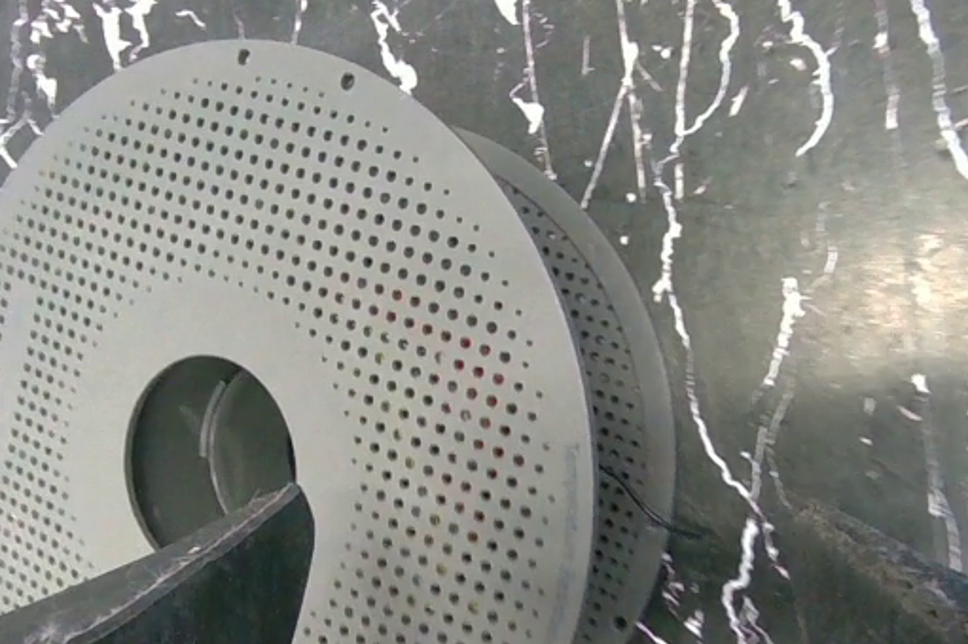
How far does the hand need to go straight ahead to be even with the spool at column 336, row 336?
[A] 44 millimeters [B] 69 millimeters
[A]
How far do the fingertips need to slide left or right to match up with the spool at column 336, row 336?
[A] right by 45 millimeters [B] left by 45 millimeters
[B]
